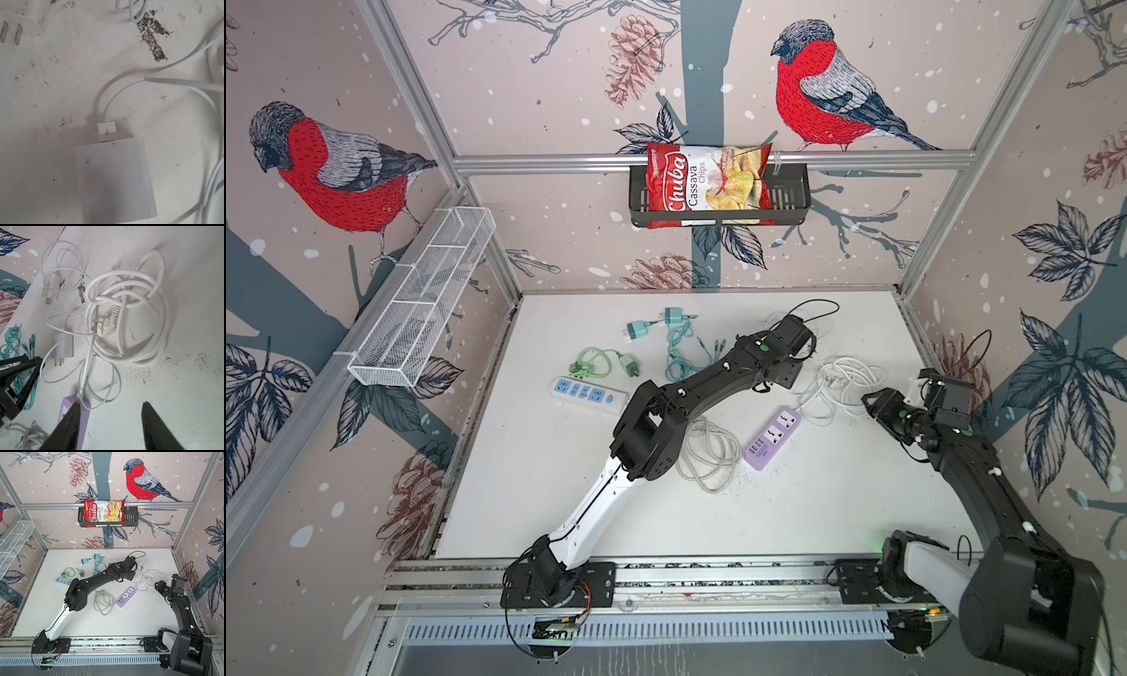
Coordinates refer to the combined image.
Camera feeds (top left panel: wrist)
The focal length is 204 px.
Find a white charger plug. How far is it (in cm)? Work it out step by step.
Location: (114, 183)
Opposite edges: (79, 190), (150, 177)
Size in the image = sqrt((150 - 79)^2 + (190 - 177)^2) = 72 px
Actual size: about 4.8 cm
Distance from the camera = focal length * actual size / size in the image = 204 * 4.8 / 72 = 13.6 cm
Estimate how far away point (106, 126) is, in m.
0.156
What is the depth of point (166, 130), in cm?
16.7
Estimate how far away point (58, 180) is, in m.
0.163
